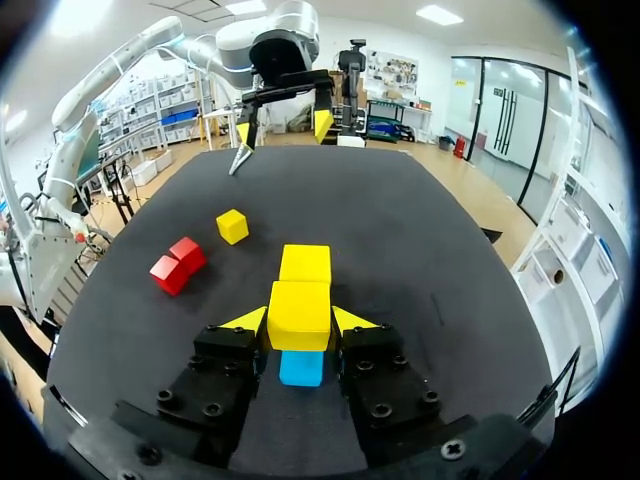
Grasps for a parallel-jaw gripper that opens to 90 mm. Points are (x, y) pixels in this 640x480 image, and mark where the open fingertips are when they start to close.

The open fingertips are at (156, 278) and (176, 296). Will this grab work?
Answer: Yes

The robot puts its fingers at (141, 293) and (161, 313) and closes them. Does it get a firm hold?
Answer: No

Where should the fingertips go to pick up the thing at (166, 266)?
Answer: [[164, 297], [203, 248]]

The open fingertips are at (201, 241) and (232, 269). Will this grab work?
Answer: No

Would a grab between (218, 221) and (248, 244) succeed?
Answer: Yes

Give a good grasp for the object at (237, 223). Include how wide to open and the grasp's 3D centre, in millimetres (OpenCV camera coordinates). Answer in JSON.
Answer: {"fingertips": [[215, 228], [248, 239]], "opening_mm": 58, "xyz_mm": [-101, 2, 275]}

